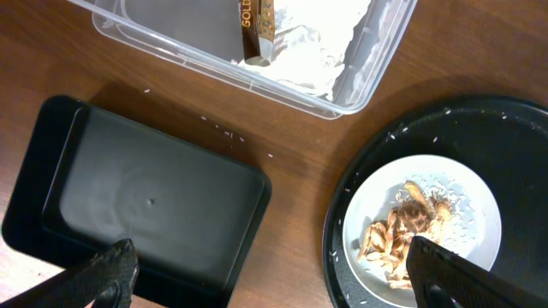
**Question:** Depth of the small black tray located at (116, 182) from the viewer in inches? A rough figure will do. Format: JSON
**Answer:** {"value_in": 14}

**Question:** Which way must you shift to be aligned with the small black tray located at (116, 182): left or right? Format: JSON
**Answer:** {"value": "left"}

